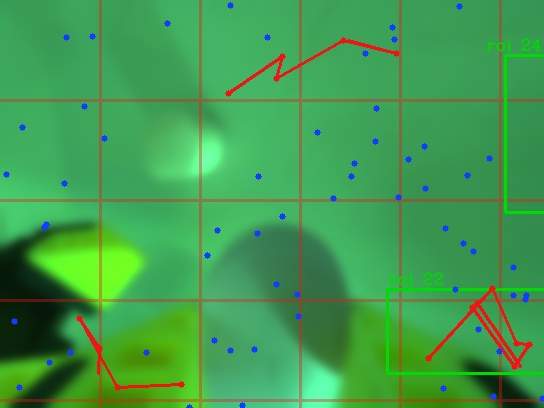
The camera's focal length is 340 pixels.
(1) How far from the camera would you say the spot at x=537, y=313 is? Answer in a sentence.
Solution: The distance between the lens and the spot at x=537, y=313 is 5.1 inches.
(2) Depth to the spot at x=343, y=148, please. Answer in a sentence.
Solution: The distance from the camera to the spot at x=343, y=148 is 6.4 inches.
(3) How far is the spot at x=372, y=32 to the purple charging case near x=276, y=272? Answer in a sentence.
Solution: The vector from the spot at x=372, y=32 to the purple charging case near x=276, y=272 has a length of 4.7 inches.
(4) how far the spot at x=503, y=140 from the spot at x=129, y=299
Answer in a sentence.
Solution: The distance separating the spot at x=503, y=140 and the spot at x=129, y=299 is roughly 12.8 inches.
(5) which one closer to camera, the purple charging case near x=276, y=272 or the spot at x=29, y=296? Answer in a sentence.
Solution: Between the purple charging case near x=276, y=272 and the spot at x=29, y=296, the one more in the foreground is the purple charging case near x=276, y=272.
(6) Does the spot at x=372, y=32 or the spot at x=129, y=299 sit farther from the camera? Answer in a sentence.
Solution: Between the spot at x=129, y=299 and the spot at x=372, y=32, the one that lies farther from the camera is the spot at x=129, y=299.
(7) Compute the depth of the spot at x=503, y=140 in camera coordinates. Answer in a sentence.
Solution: The spot at x=503, y=140 appears at a camera distance of 4.9 inches.
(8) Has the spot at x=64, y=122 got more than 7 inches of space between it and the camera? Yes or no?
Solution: Yes.
